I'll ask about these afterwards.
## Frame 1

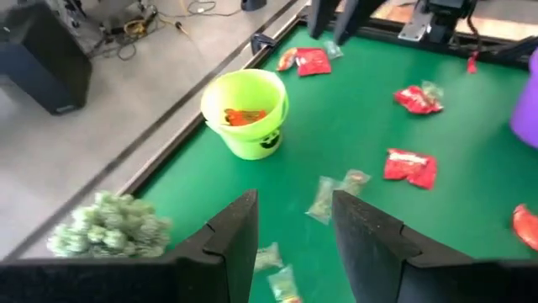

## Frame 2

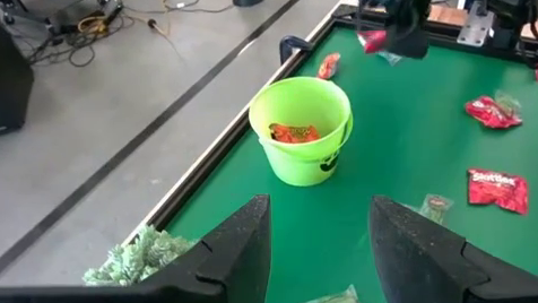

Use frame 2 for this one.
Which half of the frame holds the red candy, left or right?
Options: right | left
right
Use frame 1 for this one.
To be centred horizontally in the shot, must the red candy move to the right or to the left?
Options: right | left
left
